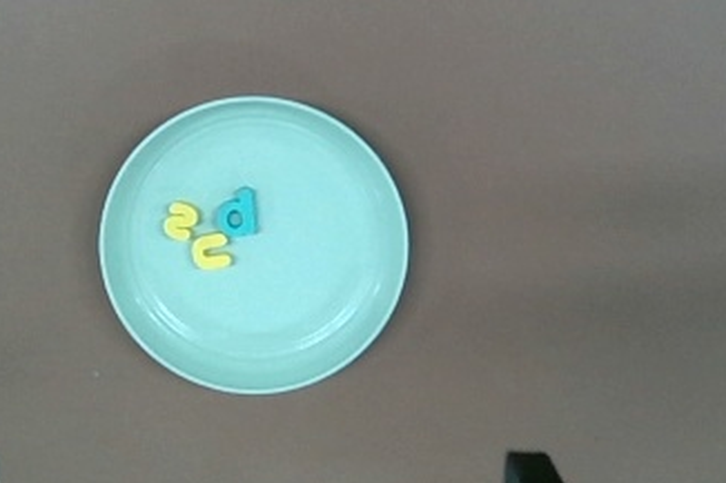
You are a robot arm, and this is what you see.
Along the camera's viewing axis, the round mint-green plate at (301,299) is 22.9 in out.
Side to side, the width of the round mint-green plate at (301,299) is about 7.8 in.
